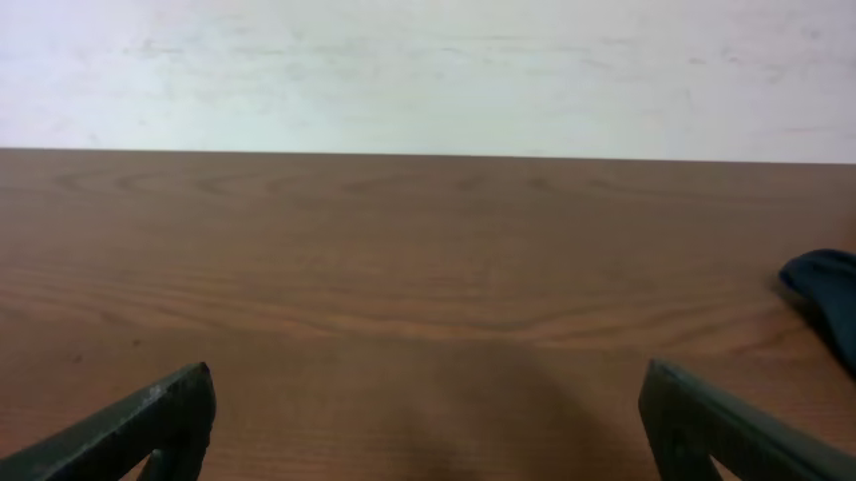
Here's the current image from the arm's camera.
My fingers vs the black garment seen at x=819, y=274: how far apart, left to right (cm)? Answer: right by 30.0 cm
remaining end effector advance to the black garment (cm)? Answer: around 21.7 cm
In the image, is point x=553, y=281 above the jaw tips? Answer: yes
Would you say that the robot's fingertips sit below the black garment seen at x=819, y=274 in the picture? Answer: yes
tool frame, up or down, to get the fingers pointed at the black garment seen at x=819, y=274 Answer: down
